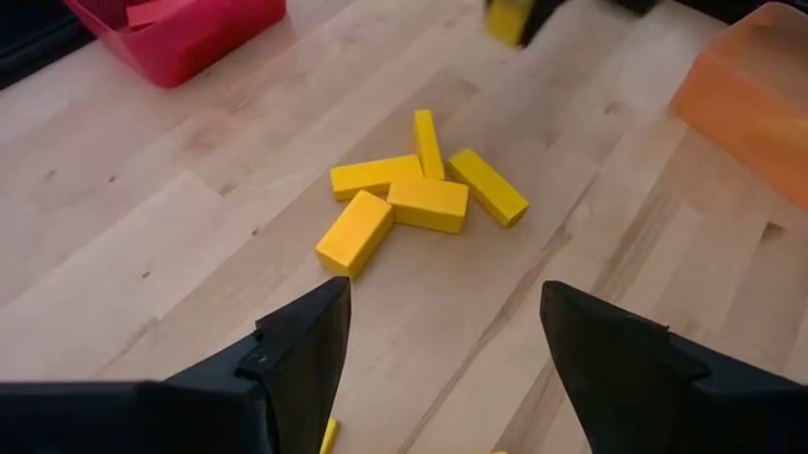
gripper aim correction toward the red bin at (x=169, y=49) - left 228 millimeters, up 85 millimeters
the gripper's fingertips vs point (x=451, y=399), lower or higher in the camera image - higher
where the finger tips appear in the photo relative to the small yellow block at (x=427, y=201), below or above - below
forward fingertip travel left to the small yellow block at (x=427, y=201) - 206 millimeters
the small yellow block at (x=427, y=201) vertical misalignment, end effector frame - down 30 millimeters
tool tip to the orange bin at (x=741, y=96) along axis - 279 millimeters
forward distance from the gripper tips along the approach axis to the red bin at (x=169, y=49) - 305 millimeters
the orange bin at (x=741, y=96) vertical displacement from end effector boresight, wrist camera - up 46 millimeters
